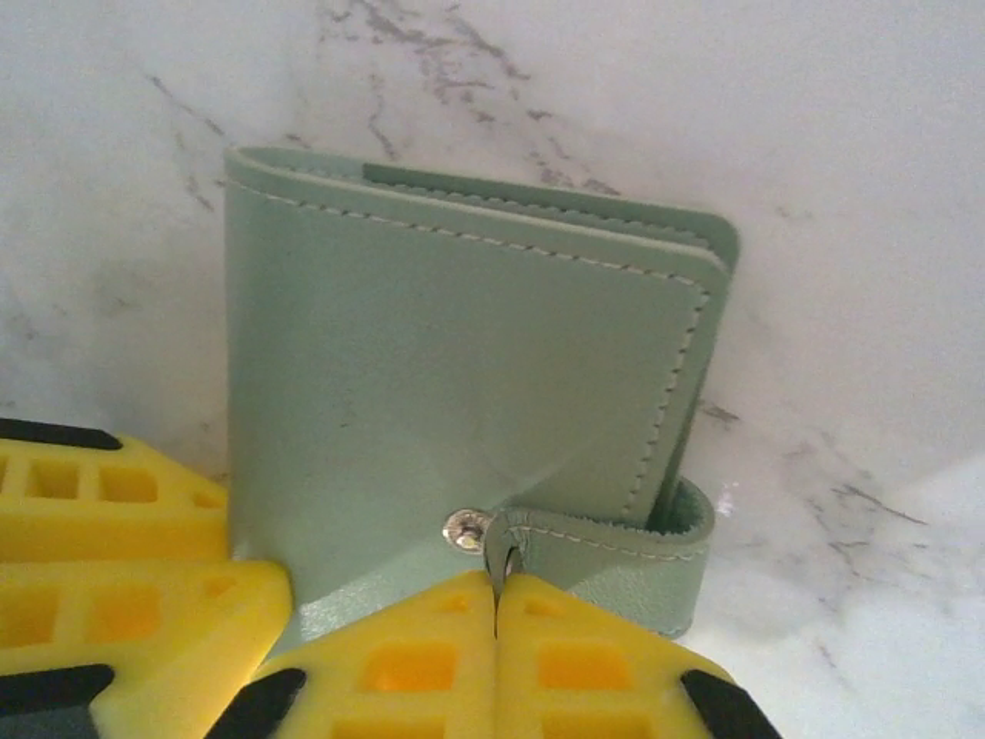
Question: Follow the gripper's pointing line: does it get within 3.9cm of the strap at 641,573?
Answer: yes

